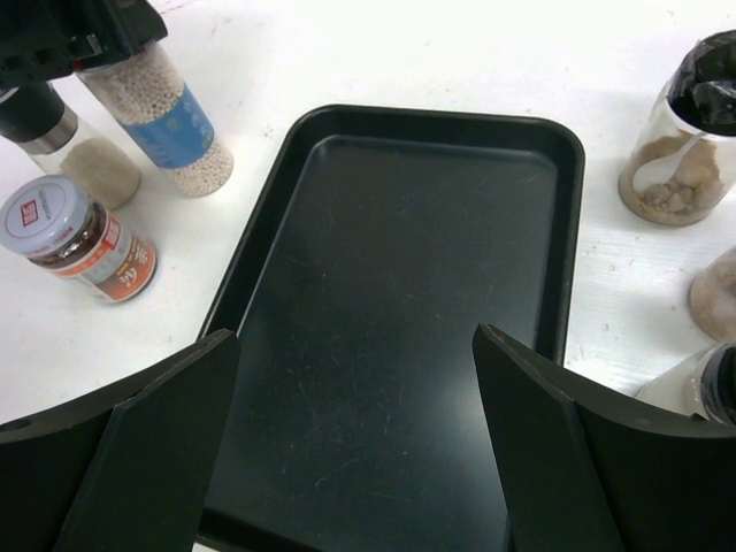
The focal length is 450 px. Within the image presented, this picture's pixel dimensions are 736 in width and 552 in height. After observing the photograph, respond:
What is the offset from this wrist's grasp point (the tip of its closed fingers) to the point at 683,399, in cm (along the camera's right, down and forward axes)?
(14.6, 3.4, 5.1)

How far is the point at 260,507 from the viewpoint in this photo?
0.285m

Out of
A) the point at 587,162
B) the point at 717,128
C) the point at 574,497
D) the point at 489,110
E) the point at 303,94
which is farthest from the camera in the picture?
the point at 303,94

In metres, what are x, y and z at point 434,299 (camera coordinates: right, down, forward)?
(0.046, 0.014, 0.324)

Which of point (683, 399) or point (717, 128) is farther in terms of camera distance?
point (717, 128)

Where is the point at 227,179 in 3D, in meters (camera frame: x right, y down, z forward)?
(-0.130, -0.091, 0.411)

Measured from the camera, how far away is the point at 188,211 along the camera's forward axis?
40.5 centimetres

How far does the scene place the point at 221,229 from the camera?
38.8cm

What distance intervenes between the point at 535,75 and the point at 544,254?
0.598 ft

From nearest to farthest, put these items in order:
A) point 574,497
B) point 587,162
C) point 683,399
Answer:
point 574,497 → point 683,399 → point 587,162

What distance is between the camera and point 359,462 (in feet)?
0.936

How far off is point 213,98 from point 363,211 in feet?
0.747

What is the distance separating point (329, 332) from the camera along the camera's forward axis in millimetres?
328

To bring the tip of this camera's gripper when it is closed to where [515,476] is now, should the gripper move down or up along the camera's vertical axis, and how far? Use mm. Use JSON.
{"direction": "down", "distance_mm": 28}

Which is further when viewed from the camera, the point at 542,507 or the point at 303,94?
the point at 303,94

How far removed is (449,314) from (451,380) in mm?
46

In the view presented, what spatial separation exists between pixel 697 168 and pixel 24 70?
0.386m

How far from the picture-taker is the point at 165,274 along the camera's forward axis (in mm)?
379

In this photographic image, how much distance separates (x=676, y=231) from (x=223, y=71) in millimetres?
451

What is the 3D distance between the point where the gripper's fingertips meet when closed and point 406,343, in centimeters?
16.9

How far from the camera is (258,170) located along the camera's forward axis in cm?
41.0

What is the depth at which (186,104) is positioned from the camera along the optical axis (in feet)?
1.129

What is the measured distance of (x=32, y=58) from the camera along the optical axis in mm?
234

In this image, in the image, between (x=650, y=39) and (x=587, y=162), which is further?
(x=650, y=39)

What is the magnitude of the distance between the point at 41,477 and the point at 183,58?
552mm

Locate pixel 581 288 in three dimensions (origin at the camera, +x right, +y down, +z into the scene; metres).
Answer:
(0.145, 0.005, 0.308)

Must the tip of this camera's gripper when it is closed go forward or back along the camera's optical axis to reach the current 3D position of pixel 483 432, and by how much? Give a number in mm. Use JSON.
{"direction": "forward", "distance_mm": 130}
